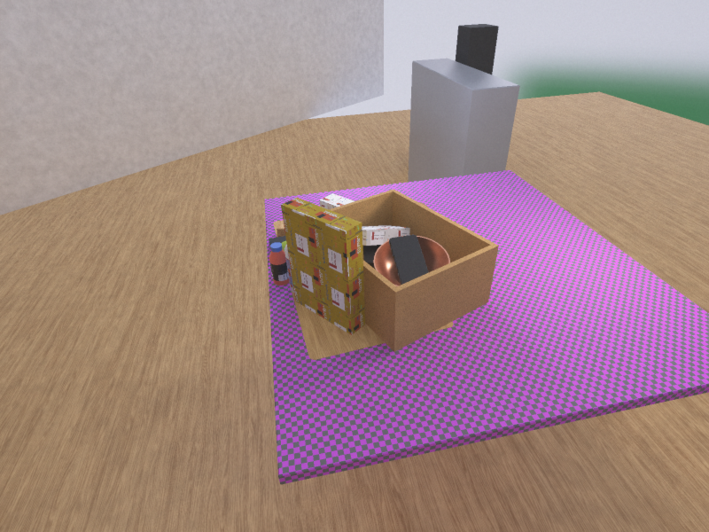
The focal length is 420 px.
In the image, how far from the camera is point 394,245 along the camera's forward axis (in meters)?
1.014

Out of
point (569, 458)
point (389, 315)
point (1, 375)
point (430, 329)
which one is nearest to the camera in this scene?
point (389, 315)

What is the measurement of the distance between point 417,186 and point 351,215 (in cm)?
57.2

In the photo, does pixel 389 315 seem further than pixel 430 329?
No

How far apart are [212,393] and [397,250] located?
123.2 centimetres

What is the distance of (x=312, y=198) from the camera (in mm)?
1612

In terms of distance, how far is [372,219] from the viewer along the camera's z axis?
1237mm

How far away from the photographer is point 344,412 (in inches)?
31.70

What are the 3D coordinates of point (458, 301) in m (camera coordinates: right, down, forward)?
(0.246, 0.085, 0.980)

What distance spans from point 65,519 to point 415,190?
1.689 meters

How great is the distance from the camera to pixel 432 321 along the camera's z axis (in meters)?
0.956

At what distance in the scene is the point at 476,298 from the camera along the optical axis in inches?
40.04

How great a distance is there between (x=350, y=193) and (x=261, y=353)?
90.1cm

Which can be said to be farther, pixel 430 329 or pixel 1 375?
pixel 1 375

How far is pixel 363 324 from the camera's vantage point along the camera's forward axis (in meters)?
1.004

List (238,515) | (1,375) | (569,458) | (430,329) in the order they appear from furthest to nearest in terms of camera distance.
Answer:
(1,375), (569,458), (238,515), (430,329)

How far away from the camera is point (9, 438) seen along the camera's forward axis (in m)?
1.663

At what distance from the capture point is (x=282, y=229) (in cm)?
135.7

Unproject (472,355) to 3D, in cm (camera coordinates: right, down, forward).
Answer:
(26.0, 19.8, 91.3)

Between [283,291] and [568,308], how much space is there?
73.3cm

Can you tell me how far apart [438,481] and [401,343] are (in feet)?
2.645

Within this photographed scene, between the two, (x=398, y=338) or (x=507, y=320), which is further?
(x=507, y=320)

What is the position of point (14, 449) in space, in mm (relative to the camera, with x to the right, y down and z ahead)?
(-1327, 715, 1623)
